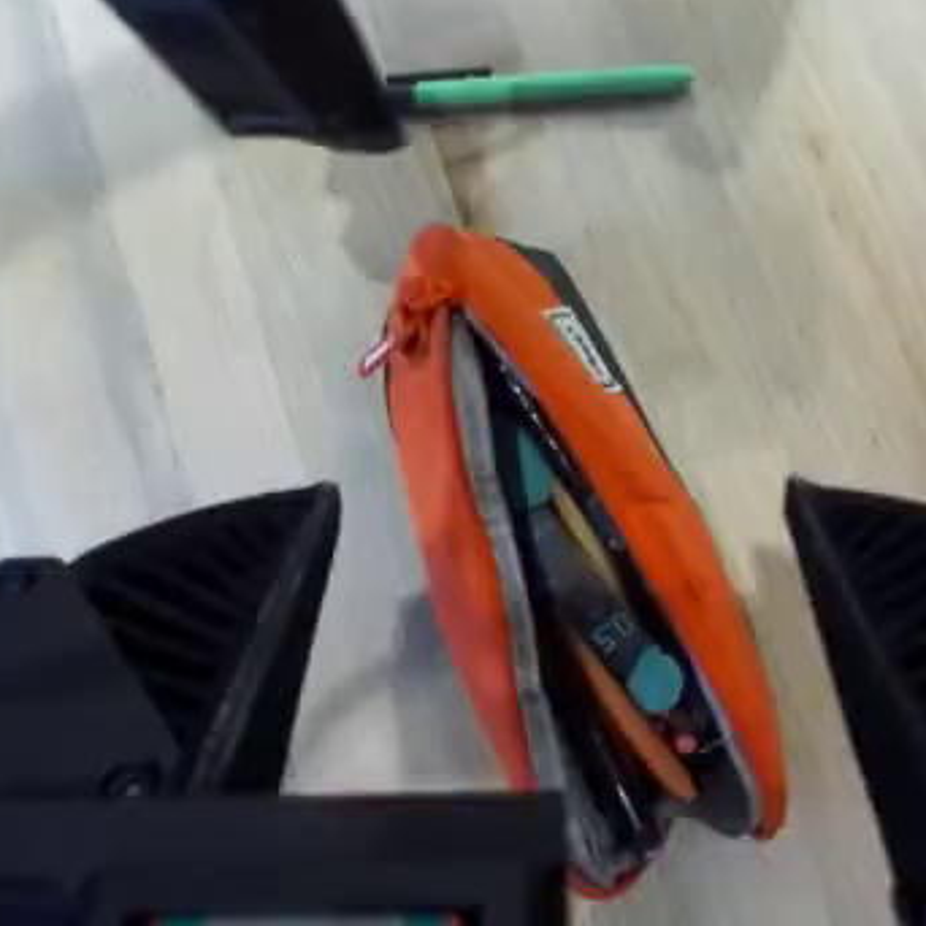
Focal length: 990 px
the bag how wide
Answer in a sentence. From the image, the width of the bag is estimated at 86 mm.
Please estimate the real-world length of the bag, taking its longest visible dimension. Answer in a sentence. The object referred to as the bag is roughly 214 mm long.
